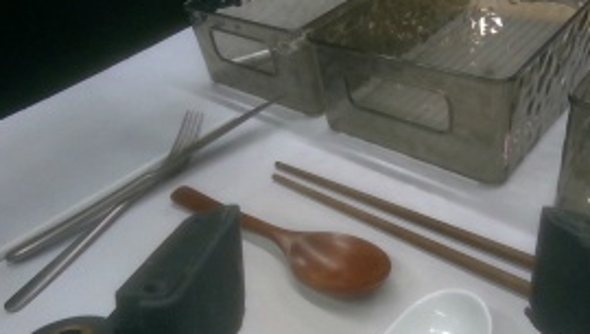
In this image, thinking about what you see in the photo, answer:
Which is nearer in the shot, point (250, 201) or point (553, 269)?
point (553, 269)

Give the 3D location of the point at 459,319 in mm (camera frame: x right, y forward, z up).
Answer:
(76, 207, -70)

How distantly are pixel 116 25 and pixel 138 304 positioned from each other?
38.89 inches

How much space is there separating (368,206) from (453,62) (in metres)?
0.19

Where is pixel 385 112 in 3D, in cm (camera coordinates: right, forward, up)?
(6.3, 32.6, 3.7)

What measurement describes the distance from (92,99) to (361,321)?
1.333 ft

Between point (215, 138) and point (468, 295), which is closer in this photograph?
point (468, 295)

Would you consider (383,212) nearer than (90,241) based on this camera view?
Yes

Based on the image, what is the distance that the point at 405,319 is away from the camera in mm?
218

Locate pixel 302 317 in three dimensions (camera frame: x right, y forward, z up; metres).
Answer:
(0.004, 0.250, -0.081)

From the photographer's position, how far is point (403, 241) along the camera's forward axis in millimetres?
275

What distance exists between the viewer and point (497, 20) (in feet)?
1.54

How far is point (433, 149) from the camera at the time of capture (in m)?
0.31

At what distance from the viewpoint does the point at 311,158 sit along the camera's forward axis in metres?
0.36

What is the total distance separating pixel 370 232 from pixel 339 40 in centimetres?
16.5

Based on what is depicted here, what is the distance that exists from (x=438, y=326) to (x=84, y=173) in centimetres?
32.3

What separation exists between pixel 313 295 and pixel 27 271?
7.96 inches

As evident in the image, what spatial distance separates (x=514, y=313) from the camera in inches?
8.69

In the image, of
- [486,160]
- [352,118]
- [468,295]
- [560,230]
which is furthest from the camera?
[352,118]

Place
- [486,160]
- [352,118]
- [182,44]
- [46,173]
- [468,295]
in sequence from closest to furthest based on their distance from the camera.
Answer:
[468,295] → [486,160] → [352,118] → [46,173] → [182,44]

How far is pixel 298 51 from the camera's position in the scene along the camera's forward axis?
1.206 feet

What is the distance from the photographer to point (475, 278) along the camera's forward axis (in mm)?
243

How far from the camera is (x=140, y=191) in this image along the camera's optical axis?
366mm
